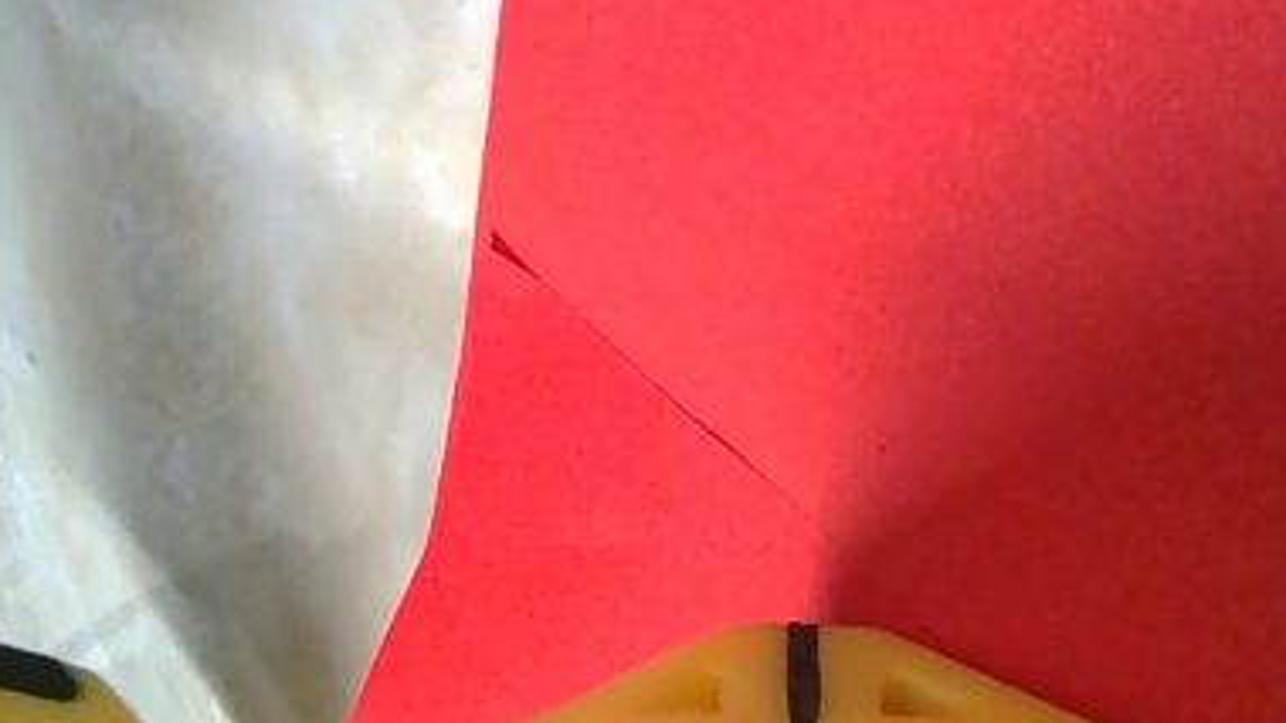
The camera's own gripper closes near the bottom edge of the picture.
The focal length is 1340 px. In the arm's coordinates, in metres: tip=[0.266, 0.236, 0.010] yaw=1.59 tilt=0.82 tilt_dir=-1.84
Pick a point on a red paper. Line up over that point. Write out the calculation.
Red paper: pixel (1199, 11)
Spot straight below the gripper: (841, 686)
Gap right in the picture ~ 0.025 m
Gap up in the picture ~ 0.050 m
Picture right, in the arm's axes = (cos(yaw), sin(yaw)) = (cos(1.59), sin(1.59)) = (-0.019, 1.000)
Picture up, in the arm's axes = (-sin(yaw), cos(yaw)) = (-1.000, -0.019)
Move = gap right * picture right + gap up * picture up = 0.025 * (-0.019, 1.000) + 0.050 * (-1.000, -0.019) = (-0.050, 0.024) m
New position = tip + move = (0.266, 0.236) + (-0.050, 0.024) = (0.216, 0.260) m
Length of the move = sqrt((-0.050)**2 + 0.024**2) = 0.055 m
Already lined up (within 0.02 m)? 0.055 >= 0.02, so no
